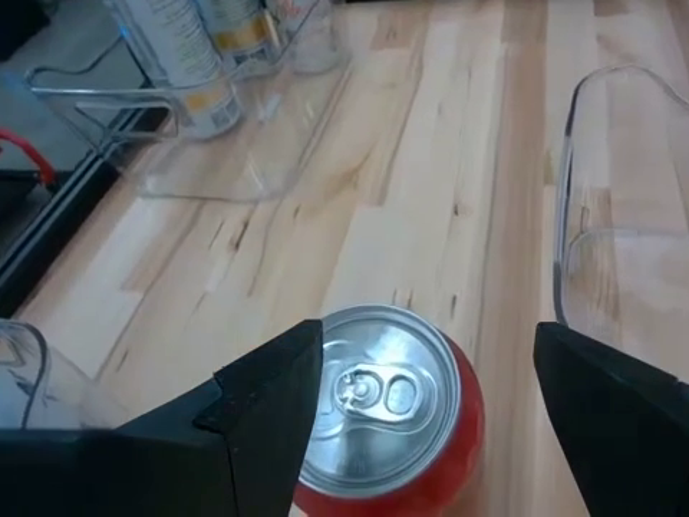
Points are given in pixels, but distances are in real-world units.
the point at (569,45) to the point at (69,217) straight line: 46 cm
the point at (569,45) depth value: 41 cm
the point at (128,299) z distance from camera: 34 cm
the point at (190,263) distance from viewpoint: 35 cm
the point at (460,425) distance from lens: 12 cm
